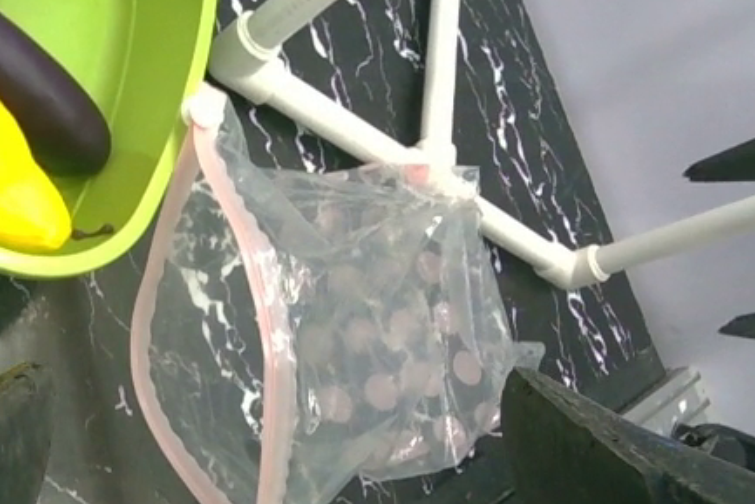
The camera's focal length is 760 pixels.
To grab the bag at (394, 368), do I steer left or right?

Right.

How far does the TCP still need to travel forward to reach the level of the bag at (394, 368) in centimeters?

18.7 centimetres.

